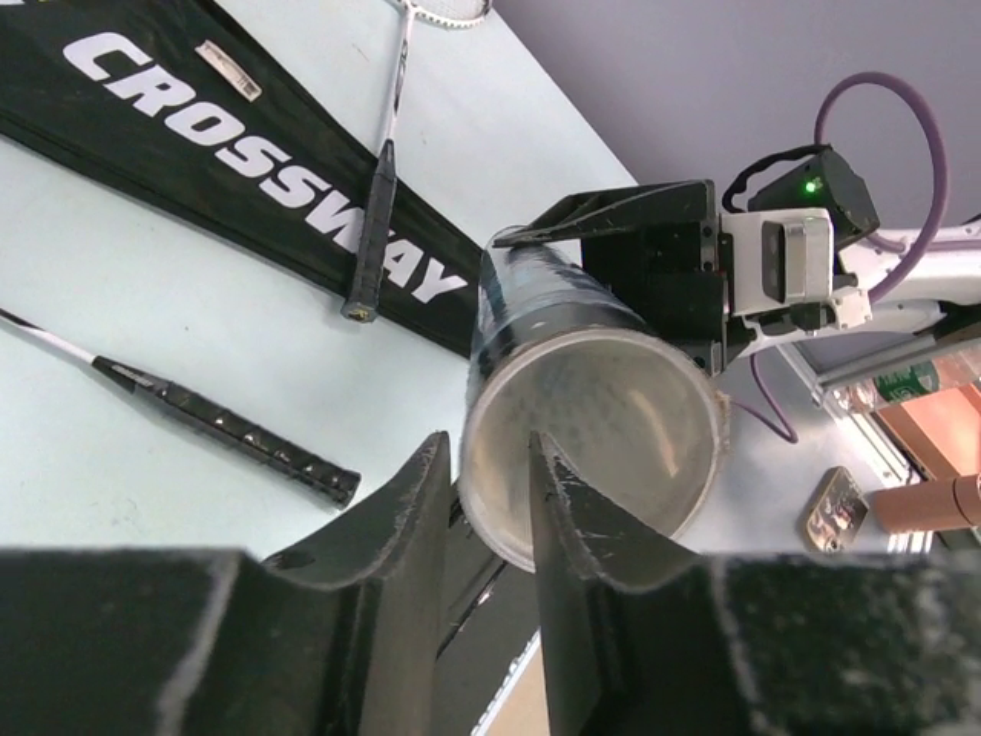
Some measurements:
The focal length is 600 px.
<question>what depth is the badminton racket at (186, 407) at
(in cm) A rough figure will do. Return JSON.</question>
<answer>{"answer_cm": 42}</answer>
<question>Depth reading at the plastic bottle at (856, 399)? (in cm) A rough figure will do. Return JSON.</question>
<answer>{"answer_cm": 88}</answer>
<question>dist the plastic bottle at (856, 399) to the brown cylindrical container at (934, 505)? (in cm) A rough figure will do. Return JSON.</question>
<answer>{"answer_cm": 17}</answer>
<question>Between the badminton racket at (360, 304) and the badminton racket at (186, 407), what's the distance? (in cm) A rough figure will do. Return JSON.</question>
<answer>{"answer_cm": 15}</answer>
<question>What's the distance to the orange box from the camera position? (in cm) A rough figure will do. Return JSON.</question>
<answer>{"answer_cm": 99}</answer>
